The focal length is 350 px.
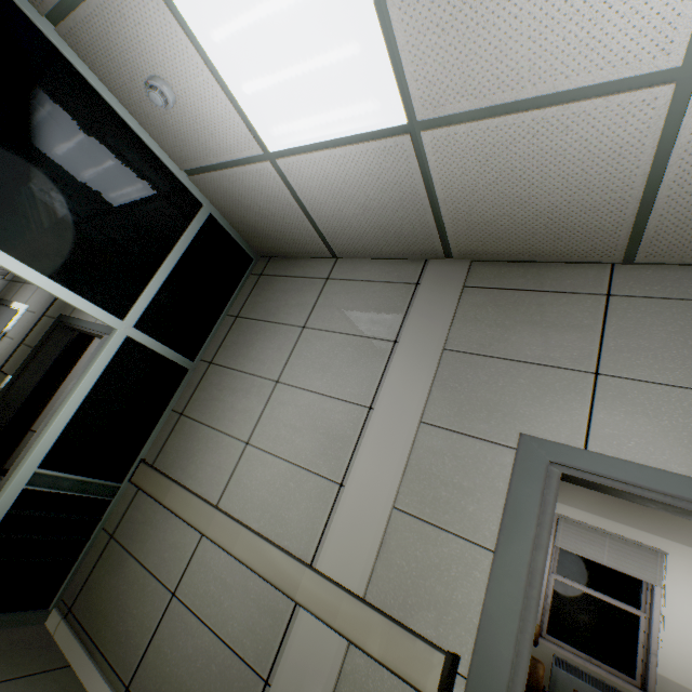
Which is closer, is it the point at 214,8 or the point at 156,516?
the point at 214,8

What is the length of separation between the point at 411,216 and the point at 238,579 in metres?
2.45

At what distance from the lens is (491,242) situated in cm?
218

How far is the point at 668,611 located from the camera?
4.55 meters

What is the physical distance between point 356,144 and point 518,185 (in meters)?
0.89

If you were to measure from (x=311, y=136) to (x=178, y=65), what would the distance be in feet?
2.64

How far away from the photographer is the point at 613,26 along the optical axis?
3.76 feet

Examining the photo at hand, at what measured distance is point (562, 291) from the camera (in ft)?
6.69

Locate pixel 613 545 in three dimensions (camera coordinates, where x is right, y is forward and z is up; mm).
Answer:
(3903, 5047, -2910)

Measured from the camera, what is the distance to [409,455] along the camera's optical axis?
1.94m

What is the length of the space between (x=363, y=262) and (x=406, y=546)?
2043 mm

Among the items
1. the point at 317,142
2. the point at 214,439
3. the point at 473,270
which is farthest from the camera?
the point at 214,439

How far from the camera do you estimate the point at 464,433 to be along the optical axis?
1.89 metres

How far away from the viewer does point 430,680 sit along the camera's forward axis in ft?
4.68

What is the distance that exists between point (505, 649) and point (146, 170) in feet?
11.5

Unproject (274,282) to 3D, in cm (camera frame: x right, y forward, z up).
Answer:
(-67, 324, 59)

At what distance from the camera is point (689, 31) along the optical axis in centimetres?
109

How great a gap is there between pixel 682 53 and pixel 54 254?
316cm

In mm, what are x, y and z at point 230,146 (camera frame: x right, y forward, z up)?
(-765, 2299, 1325)

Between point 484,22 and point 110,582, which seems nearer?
point 484,22

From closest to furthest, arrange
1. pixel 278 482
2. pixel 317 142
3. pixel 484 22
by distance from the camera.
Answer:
1. pixel 484 22
2. pixel 317 142
3. pixel 278 482

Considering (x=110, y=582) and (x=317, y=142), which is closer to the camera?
(x=317, y=142)

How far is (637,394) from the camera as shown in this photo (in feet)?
5.40
